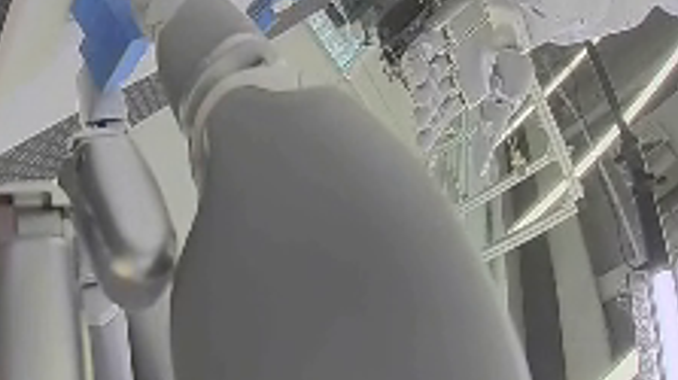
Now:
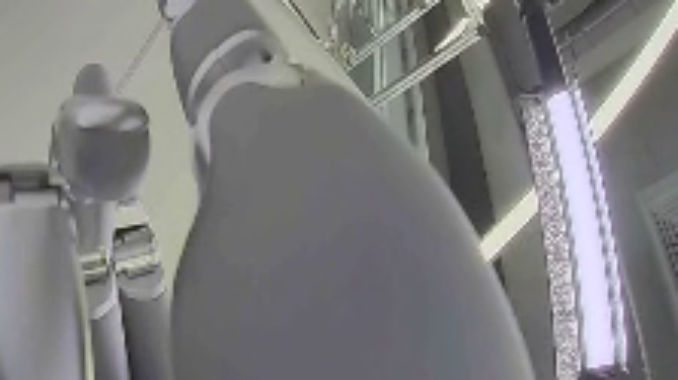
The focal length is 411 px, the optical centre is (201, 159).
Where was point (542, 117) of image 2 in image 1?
[646, 290]
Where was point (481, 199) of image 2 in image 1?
[556, 373]
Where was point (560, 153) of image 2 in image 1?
[660, 323]
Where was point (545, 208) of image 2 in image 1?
[643, 374]
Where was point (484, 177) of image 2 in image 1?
[561, 350]
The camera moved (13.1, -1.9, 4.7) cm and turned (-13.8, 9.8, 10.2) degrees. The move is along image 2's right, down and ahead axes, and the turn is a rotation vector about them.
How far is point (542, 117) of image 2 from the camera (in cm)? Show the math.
Same point in image 1: (646, 290)
Lens distortion: too large to triangulate
Estimated depth ≈ 53.4 cm
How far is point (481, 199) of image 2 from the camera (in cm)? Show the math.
Same point in image 1: (556, 373)
Lens distortion: too large to triangulate
Estimated depth ≈ 218.2 cm
